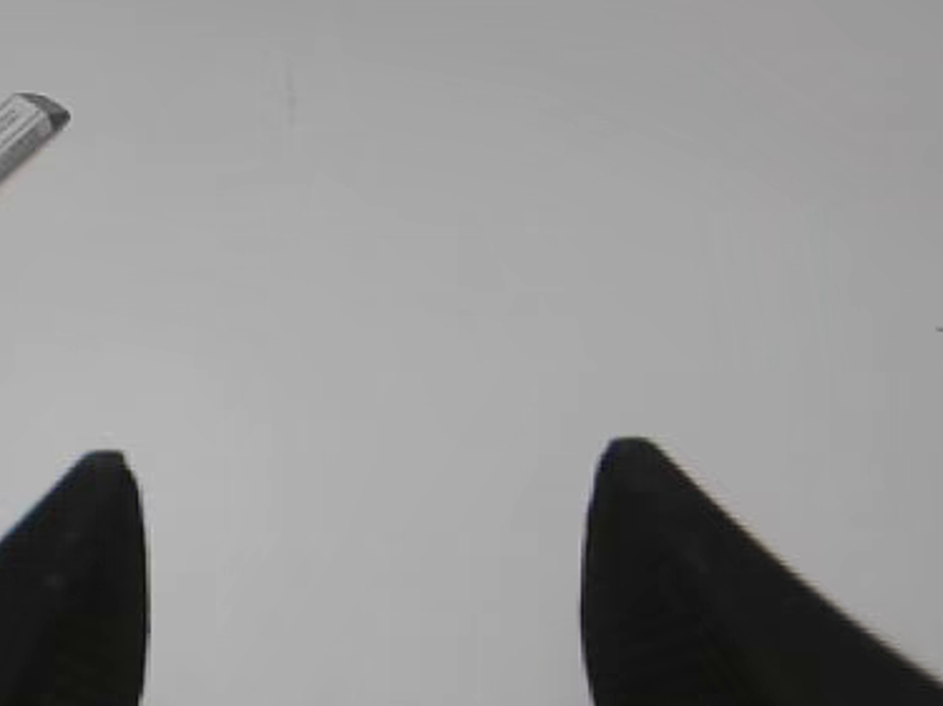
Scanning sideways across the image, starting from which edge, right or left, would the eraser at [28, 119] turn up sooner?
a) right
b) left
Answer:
b
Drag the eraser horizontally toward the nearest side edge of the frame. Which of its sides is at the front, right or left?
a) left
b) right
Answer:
a
